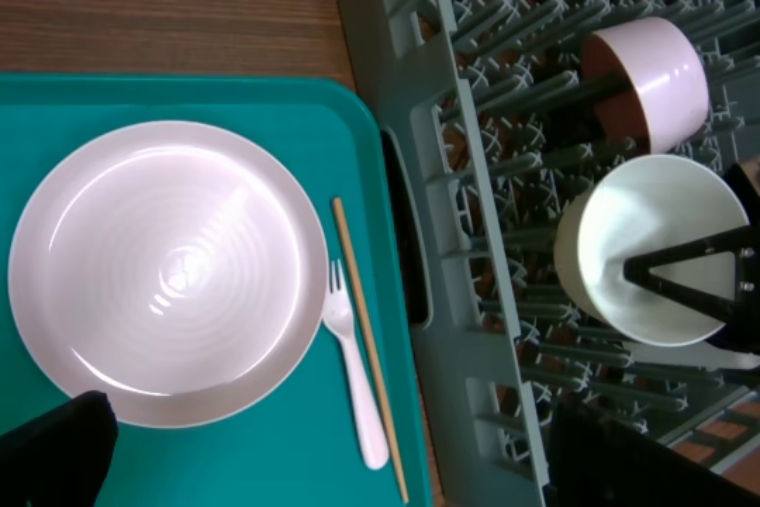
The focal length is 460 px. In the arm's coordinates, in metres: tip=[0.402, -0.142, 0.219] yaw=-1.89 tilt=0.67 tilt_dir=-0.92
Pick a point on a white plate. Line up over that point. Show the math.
White plate: at (171, 261)
Spot straight below the gripper: (193, 330)
Offset right in the picture ~ -0.016 m
Offset up in the picture ~ 0.044 m
Picture right, in the arm's axes = (cos(yaw), sin(yaw)) = (cos(-1.89), sin(-1.89)) = (-0.314, -0.949)
Picture up, in the arm's axes = (-sin(yaw), cos(yaw)) = (0.949, -0.314)
Move = offset right * picture right + offset up * picture up = -0.016 * (-0.314, -0.949) + 0.044 * (0.949, -0.314) = (0.047, 0.001) m
Goal = tip + move = (0.402, -0.142) + (0.047, 0.001) = (0.449, -0.141) m
Length of the move = sqrt(0.047**2 + 0.001**2) = 0.047 m
Lined up before moving (within 0.02 m)? 0.047 >= 0.02, so no
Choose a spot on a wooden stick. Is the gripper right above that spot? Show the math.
Wooden stick: at (337, 202)
Spot straight below the gripper: (193, 330)
Offset right in the picture ~ 0.098 m
Offset up in the picture ~ 0.091 m
Picture right, in the arm's axes = (cos(yaw), sin(yaw)) = (cos(-1.89), sin(-1.89)) = (-0.314, -0.949)
Picture up, in the arm's axes = (-sin(yaw), cos(yaw)) = (0.949, -0.314)
Move = offset right * picture right + offset up * picture up = 0.098 * (-0.314, -0.949) + 0.091 * (0.949, -0.314) = (0.056, -0.122) m
Goal = tip + move = (0.402, -0.142) + (0.056, -0.122) = (0.458, -0.264) m
Length of the move = sqrt(0.056**2 + (-0.122)**2) = 0.134 m
Lined up (within 0.02 m)? 0.134 >= 0.02, so no
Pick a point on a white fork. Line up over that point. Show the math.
White fork: at (337, 307)
Spot straight below the gripper: (193, 330)
Offset right in the picture ~ 0.098 m
Offset up in the picture ~ 0.015 m
Picture right, in the arm's axes = (cos(yaw), sin(yaw)) = (cos(-1.89), sin(-1.89)) = (-0.314, -0.949)
Picture up, in the arm's axes = (-sin(yaw), cos(yaw)) = (0.949, -0.314)
Move = offset right * picture right + offset up * picture up = 0.098 * (-0.314, -0.949) + 0.015 * (0.949, -0.314) = (-0.017, -0.098) m
Goal = tip + move = (0.402, -0.142) + (-0.017, -0.098) = (0.385, -0.240) m
Length of the move = sqrt((-0.017)**2 + (-0.098)**2) = 0.099 m
Lined up before moving (within 0.02 m)? 0.099 >= 0.02, so no
